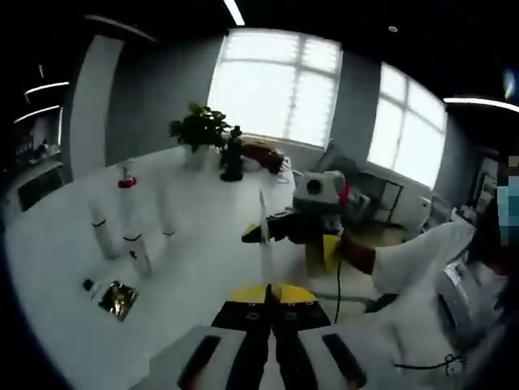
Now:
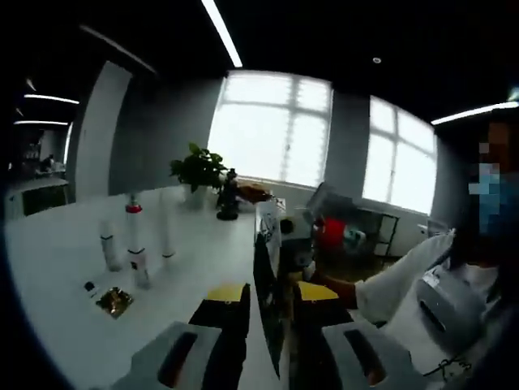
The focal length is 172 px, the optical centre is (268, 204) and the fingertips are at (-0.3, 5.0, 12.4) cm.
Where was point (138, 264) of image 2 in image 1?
[137, 252]
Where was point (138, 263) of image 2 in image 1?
[136, 251]
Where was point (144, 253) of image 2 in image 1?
[142, 239]
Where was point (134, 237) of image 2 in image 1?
[127, 222]
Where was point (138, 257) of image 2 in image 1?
[136, 245]
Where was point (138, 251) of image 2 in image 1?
[134, 238]
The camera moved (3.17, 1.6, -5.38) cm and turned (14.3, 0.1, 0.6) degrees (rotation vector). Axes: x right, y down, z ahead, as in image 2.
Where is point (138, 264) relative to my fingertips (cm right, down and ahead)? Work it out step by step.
Match in image 1: (137, 252)
Lens distortion: too large to triangulate
Depth by eye ≈ 23.6 cm
Right of the camera ≈ -24.0 cm
Down from the camera ≈ 11.0 cm
Offset = (right, down, depth) - fingertips = (-24.0, 11.0, 23.6) - (-0.3, 5.0, 12.4) = (-23.7, 6.0, 11.2) cm
Between the fingers? no
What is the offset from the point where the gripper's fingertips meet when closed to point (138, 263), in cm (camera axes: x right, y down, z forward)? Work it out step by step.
Match in image 1: (136, 251)
Lens distortion: too large to triangulate
Depth by eye ≈ 23.5 cm
Right of the camera ≈ -23.8 cm
Down from the camera ≈ 10.8 cm
Offset = (right, down, depth) - fingertips = (-23.8, 10.8, 23.5) - (-0.3, 5.0, 12.4) = (-23.5, 5.8, 11.1) cm
Between the fingers? no
